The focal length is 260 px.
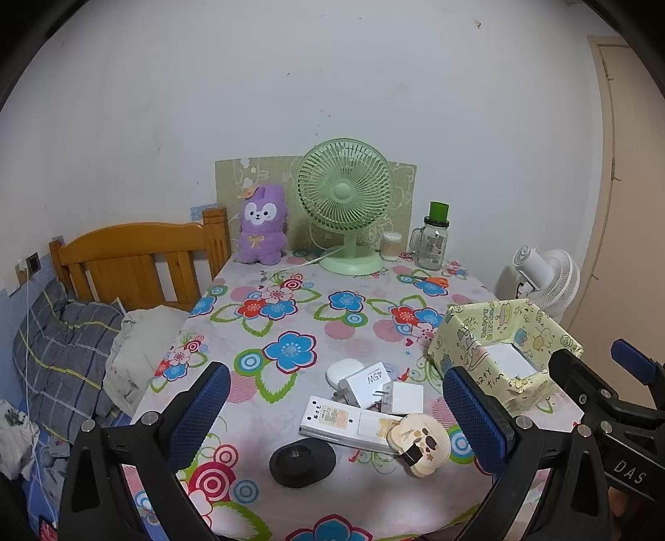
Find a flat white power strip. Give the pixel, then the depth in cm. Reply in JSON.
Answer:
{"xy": [344, 422], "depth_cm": 24.9}

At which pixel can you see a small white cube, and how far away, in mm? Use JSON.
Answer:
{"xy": [407, 397], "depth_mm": 274}

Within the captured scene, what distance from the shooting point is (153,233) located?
65.1 cm

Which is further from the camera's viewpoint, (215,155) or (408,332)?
(215,155)

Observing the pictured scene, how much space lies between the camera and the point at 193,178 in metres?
0.630

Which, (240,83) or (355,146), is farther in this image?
(240,83)

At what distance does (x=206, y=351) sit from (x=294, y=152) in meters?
0.561

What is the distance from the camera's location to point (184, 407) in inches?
2.76

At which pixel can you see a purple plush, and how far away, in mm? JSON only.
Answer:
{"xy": [261, 227], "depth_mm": 628}

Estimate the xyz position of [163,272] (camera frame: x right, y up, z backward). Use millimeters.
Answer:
(-601, 63, -746)

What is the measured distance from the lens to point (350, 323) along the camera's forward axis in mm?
455

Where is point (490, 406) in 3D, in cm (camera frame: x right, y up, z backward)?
(5.5, -4.1, -7.2)

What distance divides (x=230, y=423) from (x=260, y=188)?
23.39 inches

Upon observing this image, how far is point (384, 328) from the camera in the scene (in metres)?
0.448

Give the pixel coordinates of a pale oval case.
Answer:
[344, 370]

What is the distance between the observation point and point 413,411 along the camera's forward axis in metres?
0.265

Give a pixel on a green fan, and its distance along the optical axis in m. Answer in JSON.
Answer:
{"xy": [344, 195], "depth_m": 0.497}

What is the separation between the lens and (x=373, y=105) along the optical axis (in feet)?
1.901

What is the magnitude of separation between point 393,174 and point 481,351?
23.39 inches

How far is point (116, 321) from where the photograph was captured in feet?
2.102

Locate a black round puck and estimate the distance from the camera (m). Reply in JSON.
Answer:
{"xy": [301, 461], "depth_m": 0.219}

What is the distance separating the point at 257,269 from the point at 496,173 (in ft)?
2.718

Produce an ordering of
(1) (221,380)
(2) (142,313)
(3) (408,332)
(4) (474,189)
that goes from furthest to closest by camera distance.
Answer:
(4) (474,189), (2) (142,313), (3) (408,332), (1) (221,380)
